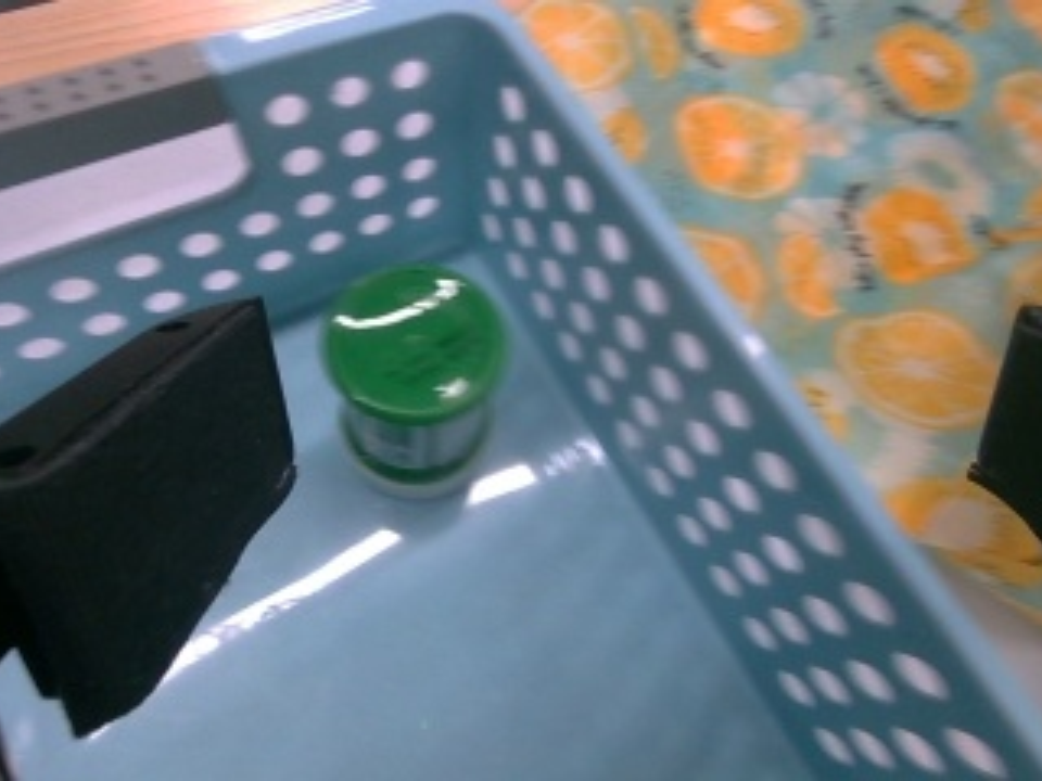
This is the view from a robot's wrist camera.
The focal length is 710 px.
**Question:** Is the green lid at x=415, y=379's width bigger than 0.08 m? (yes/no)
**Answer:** no

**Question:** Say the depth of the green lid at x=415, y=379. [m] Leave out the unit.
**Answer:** 0.151

